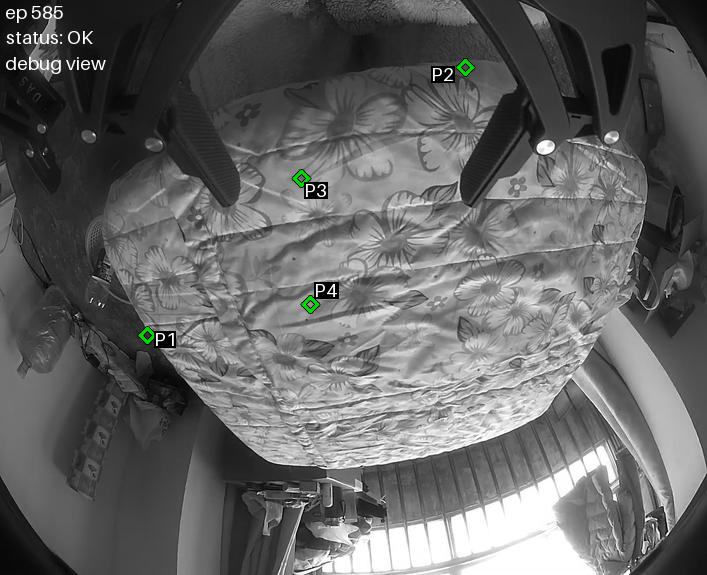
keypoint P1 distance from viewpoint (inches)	35
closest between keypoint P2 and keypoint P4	keypoint P2
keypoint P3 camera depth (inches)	6
